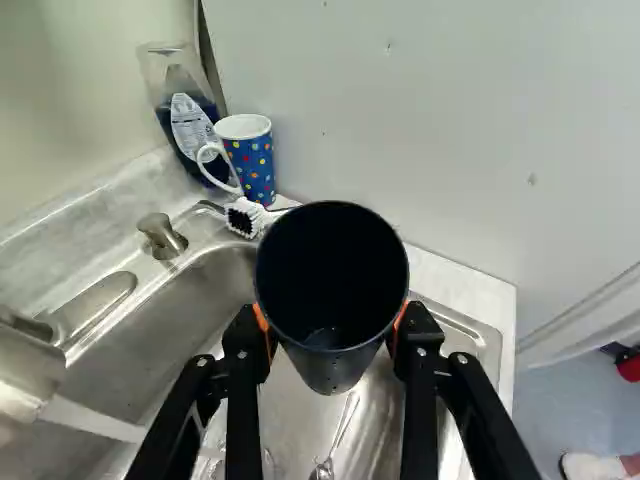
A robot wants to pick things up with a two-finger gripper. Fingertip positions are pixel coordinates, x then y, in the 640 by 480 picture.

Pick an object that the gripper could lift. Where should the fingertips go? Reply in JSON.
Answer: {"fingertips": [[140, 245], [182, 226]]}

